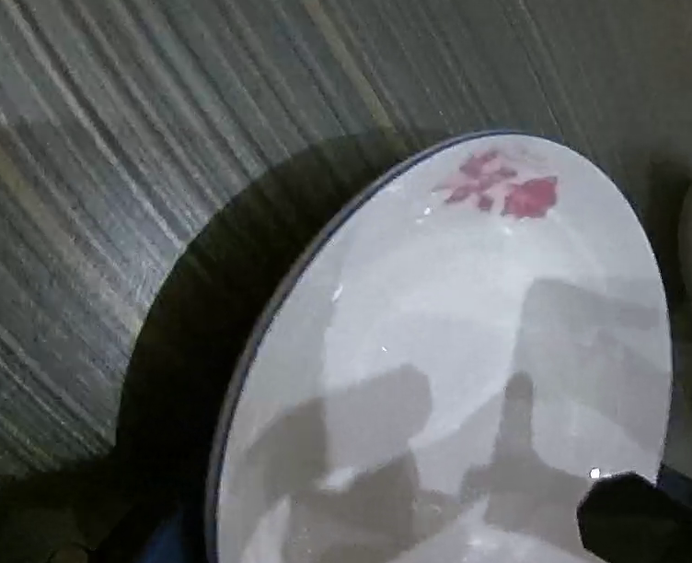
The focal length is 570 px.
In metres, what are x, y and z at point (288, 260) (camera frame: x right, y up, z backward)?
(-0.012, 0.004, -0.119)

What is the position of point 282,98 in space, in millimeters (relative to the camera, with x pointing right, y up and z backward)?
(-14, 37, -114)

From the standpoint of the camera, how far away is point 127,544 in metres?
0.078

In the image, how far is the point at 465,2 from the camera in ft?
0.461

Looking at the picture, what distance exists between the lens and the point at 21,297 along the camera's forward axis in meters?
0.088

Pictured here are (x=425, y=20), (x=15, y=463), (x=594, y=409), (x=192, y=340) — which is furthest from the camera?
(x=594, y=409)

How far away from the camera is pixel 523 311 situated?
15.7 cm

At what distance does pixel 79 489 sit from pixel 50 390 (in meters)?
0.020

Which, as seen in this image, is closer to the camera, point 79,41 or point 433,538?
point 79,41

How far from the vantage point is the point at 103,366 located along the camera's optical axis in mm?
97

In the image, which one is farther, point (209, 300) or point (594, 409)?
point (594, 409)

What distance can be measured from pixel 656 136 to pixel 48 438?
0.243 meters

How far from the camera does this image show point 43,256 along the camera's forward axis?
9.0cm

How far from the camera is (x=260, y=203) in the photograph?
0.114 m

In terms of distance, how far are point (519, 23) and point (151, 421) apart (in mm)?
146

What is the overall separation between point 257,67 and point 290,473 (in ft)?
0.275

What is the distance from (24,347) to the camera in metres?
0.088

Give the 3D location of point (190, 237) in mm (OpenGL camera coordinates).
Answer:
(-30, 8, -106)

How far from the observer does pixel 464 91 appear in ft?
0.469

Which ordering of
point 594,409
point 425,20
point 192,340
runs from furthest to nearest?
point 594,409, point 425,20, point 192,340

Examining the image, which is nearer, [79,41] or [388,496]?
[79,41]

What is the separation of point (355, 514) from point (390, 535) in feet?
0.049

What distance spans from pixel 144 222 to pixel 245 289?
0.025m
